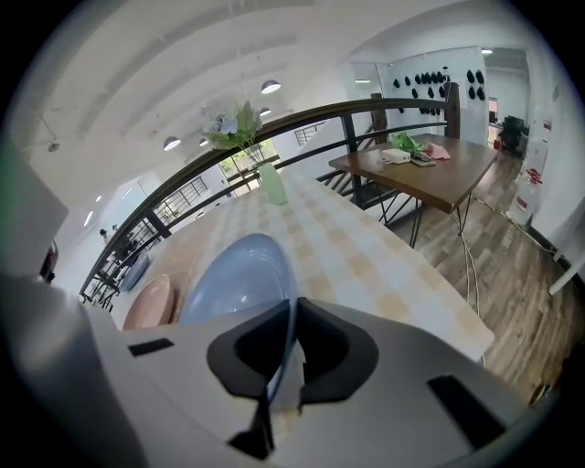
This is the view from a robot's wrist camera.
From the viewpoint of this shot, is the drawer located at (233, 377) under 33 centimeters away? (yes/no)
I can't spot any drawer.
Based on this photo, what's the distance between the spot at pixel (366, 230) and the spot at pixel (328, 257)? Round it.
9 centimeters.
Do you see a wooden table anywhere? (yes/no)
Yes.
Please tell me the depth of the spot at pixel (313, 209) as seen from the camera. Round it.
34 centimeters.
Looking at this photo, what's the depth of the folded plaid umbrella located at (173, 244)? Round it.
No folded plaid umbrella in view, so I can't say.
